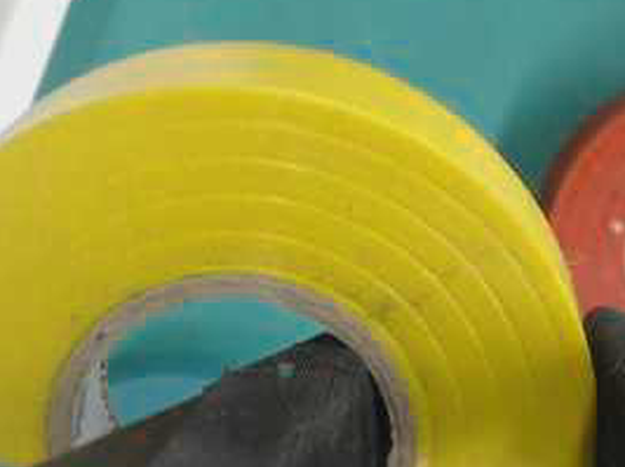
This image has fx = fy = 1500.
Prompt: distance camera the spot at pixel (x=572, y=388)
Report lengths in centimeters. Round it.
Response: ~15 centimeters.

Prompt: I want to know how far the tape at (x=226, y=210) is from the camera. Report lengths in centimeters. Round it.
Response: ~14 centimeters.

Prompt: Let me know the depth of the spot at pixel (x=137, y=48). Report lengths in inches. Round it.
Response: ~14 inches.

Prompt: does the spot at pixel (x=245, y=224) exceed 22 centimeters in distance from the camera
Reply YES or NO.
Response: NO.

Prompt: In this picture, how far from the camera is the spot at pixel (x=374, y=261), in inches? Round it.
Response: ~6 inches.

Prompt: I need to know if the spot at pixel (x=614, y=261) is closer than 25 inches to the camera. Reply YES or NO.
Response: YES.

